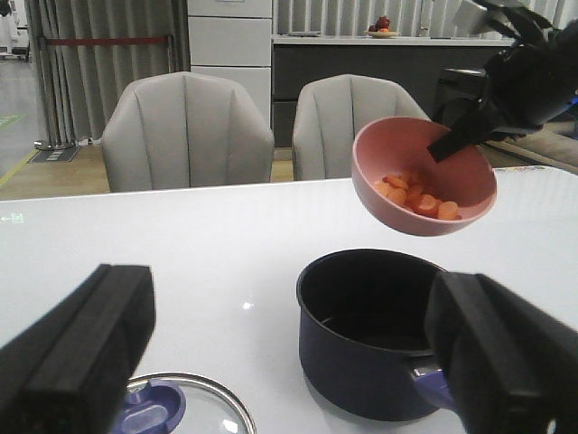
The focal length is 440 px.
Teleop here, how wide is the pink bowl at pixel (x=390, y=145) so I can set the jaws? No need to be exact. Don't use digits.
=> Thirteen centimetres.
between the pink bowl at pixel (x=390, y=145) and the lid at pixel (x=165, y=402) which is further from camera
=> The pink bowl.
